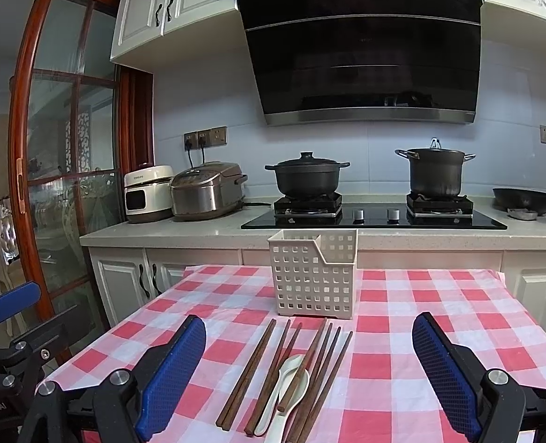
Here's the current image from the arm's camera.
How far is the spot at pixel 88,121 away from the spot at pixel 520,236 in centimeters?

around 184.6 cm

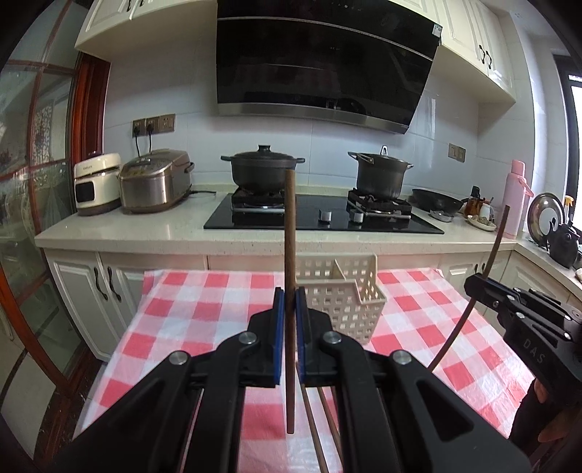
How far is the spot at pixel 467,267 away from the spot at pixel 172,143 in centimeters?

around 143.9 cm

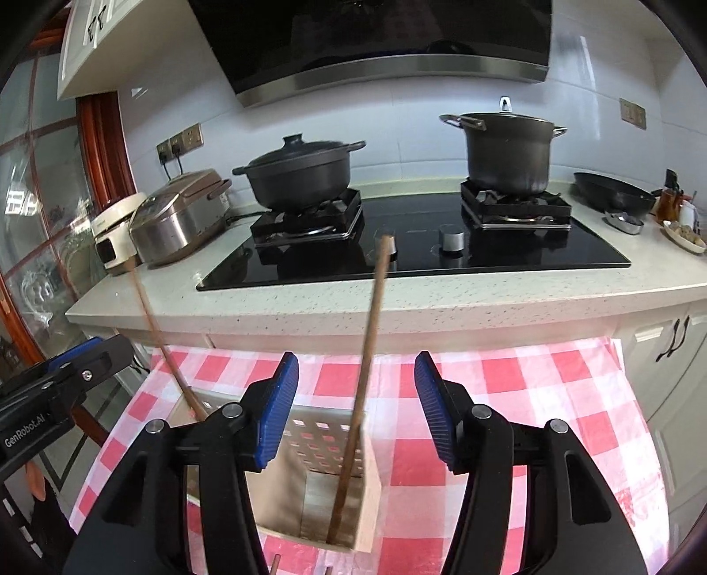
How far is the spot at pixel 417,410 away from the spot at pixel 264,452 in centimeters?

around 26.4 cm

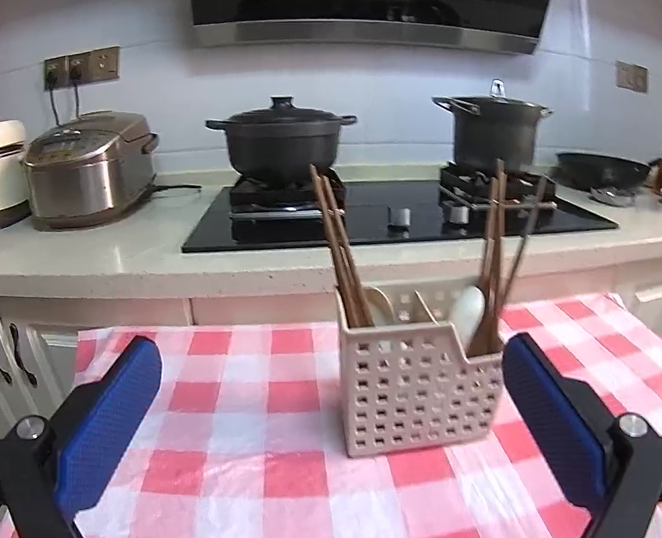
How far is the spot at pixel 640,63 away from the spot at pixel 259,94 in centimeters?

around 132.6 cm

